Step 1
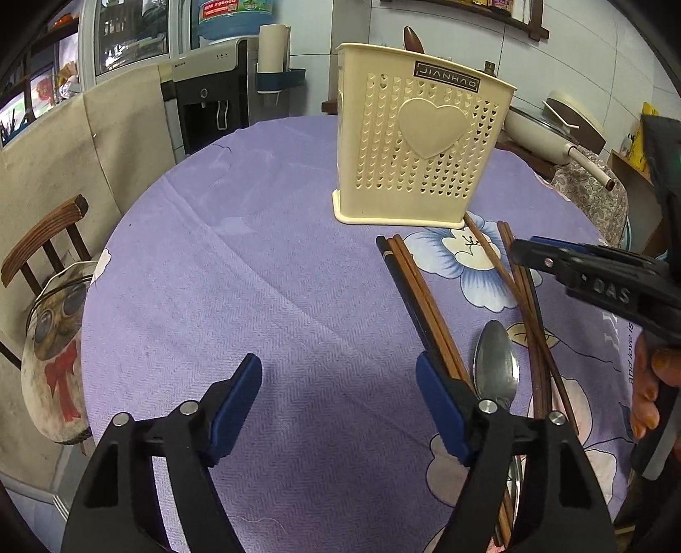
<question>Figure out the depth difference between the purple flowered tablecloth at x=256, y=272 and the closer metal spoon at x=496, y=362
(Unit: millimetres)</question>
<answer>approx. 52 mm</answer>
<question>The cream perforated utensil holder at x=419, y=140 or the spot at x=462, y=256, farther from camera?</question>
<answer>the spot at x=462, y=256</answer>
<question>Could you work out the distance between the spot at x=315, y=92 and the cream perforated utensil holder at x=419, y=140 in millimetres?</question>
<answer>approx. 826 mm</answer>
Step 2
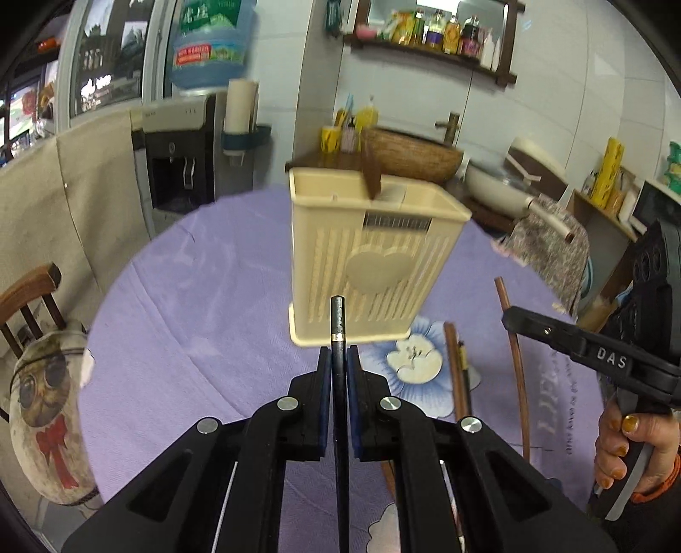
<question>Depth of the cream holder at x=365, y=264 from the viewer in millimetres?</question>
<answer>approx. 199 mm</answer>
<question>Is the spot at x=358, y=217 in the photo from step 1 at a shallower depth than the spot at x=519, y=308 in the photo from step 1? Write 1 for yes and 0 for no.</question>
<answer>0</answer>
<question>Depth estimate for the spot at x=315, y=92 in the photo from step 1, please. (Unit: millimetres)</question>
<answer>approx. 737 mm</answer>
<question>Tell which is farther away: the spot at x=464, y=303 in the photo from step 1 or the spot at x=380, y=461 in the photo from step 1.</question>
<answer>the spot at x=464, y=303 in the photo from step 1</answer>
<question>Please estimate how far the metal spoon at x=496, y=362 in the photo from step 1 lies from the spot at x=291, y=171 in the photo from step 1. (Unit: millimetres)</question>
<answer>approx. 289 mm</answer>
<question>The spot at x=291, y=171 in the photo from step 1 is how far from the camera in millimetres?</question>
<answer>approx. 292 mm</answer>
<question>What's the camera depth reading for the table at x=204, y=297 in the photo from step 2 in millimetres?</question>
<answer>approx. 281 mm</answer>
